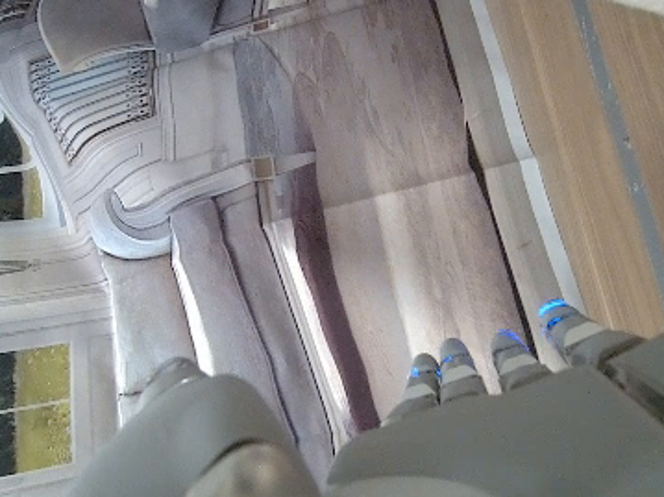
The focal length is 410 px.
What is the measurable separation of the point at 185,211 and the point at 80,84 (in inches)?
9.40

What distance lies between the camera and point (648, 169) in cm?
21.8

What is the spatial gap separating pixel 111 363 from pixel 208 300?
22.0 cm

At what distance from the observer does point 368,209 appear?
43.1 centimetres

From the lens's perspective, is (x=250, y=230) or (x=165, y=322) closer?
(x=250, y=230)

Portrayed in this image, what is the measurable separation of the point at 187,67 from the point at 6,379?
46.0 cm

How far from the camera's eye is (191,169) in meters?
0.493

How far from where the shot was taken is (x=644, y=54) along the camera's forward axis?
20.5 cm

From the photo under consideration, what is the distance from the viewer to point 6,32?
65.1cm

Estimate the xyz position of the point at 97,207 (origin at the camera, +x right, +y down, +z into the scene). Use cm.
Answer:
(-32.2, -4.8, 59.3)

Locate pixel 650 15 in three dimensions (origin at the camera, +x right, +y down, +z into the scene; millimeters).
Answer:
(149, -99, 195)

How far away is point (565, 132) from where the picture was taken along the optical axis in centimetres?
32.2

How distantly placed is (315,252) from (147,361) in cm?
31.1

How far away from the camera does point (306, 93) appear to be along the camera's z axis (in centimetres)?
49.1

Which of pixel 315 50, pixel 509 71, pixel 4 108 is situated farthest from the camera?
pixel 4 108

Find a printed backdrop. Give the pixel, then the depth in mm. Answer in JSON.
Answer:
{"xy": [222, 181], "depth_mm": 478}

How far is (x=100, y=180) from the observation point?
562 mm

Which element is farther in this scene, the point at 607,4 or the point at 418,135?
the point at 418,135
